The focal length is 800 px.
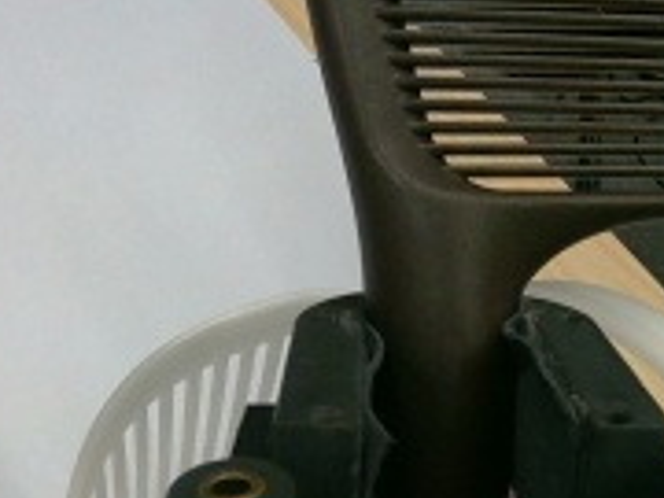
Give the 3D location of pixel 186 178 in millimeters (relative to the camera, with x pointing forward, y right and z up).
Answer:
(318, -56, 27)

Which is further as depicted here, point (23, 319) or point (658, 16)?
point (23, 319)

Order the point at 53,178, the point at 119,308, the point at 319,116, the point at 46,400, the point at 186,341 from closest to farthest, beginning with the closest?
the point at 186,341 < the point at 46,400 < the point at 119,308 < the point at 53,178 < the point at 319,116

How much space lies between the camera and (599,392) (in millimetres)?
74

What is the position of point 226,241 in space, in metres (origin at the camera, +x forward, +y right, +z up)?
(0.302, -0.039, 0.002)

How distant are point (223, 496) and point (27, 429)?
0.19 m

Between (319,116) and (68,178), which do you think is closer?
(68,178)

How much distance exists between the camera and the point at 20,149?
0.31 metres

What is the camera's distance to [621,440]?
6.8 centimetres

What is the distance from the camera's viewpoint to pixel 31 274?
0.27 meters

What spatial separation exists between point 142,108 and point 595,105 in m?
0.27

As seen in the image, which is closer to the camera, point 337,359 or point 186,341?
point 337,359

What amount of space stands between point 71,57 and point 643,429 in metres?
0.33

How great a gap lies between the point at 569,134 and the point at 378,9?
25 mm

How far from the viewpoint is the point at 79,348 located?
0.26m

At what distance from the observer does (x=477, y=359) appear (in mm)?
86

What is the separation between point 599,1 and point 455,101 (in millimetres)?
20

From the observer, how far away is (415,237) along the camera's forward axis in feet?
0.28

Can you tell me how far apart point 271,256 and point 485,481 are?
22.1 cm

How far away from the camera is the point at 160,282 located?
0.28 m

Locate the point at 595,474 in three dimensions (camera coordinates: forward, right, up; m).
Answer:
(0.069, 0.023, -0.020)

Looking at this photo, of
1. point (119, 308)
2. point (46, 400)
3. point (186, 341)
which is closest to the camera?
point (186, 341)

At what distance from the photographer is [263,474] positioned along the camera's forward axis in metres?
0.07
